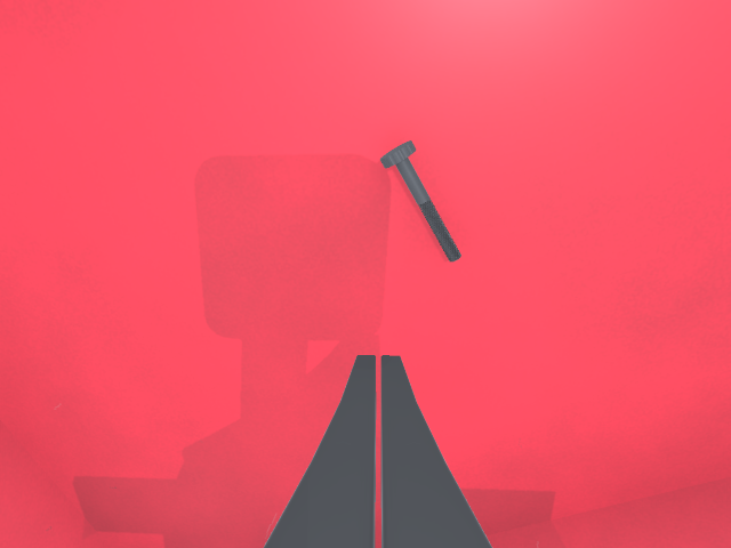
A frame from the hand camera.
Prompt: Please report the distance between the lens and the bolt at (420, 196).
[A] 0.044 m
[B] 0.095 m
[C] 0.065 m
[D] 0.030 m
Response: B

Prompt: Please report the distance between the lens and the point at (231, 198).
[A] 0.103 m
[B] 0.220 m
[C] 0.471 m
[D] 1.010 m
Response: A

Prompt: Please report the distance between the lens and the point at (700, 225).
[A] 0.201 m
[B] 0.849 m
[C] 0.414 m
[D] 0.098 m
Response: D

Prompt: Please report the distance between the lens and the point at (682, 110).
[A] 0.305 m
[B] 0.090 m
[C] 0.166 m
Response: B

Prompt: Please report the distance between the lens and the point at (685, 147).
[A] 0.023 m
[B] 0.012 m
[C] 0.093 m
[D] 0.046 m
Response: C

